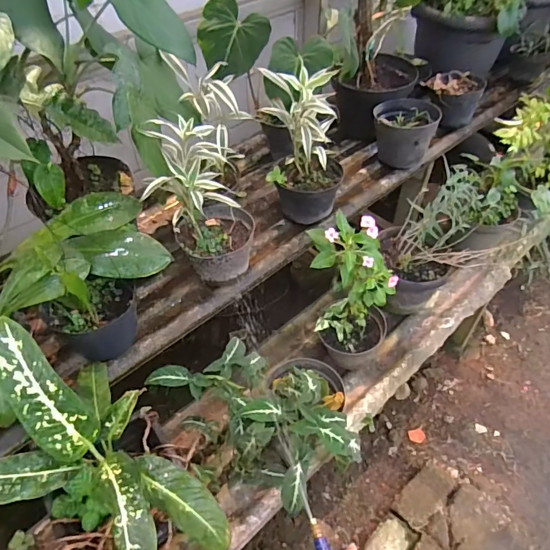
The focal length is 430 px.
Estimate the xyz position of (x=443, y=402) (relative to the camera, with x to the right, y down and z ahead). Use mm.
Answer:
(642, 483, 1639)

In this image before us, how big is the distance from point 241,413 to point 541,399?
1352 millimetres

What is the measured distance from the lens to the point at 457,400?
1.65 m

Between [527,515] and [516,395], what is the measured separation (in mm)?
433

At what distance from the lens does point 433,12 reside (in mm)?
1517

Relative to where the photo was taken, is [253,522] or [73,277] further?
[253,522]

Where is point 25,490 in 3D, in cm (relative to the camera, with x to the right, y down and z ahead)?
(-37.7, 32.5, 65.2)

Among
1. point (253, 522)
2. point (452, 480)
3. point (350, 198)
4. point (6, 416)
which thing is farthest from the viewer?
point (452, 480)

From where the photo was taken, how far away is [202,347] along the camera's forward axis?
6.032 feet

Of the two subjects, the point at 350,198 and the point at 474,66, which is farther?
the point at 474,66

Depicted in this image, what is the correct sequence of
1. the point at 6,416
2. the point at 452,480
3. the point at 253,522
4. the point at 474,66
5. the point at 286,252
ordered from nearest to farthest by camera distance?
the point at 6,416 < the point at 253,522 < the point at 286,252 < the point at 452,480 < the point at 474,66

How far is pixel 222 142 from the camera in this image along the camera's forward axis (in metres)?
1.02

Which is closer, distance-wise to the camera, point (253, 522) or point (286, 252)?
point (253, 522)

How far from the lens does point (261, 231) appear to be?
3.882 feet

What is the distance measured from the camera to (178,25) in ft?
2.66

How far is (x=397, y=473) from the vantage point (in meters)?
1.47

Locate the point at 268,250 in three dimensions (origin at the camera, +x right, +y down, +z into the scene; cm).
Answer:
(-1.7, -6.4, 114.9)

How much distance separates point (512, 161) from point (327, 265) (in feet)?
2.64

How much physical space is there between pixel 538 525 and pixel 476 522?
0.673ft

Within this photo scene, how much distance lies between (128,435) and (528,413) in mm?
1432

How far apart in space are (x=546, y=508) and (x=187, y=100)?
159.6 cm

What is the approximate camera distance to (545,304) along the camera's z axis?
6.368 ft

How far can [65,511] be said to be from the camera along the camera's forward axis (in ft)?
2.65
